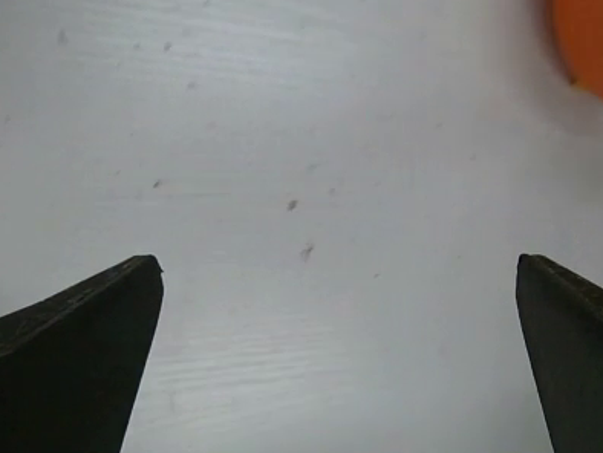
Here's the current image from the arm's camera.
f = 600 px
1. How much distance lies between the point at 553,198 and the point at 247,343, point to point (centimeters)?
24.0
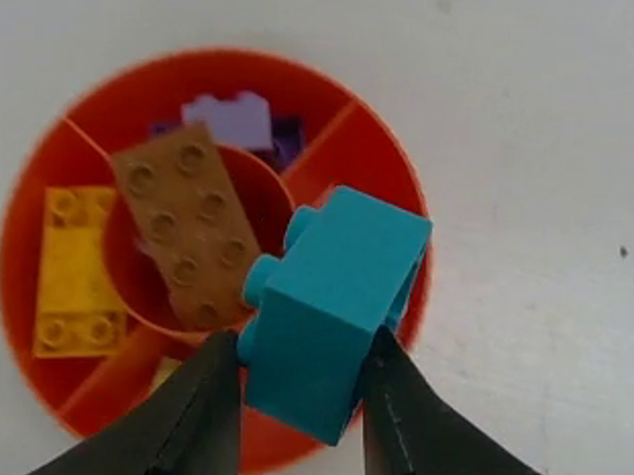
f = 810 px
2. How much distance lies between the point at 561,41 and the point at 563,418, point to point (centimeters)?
17.7
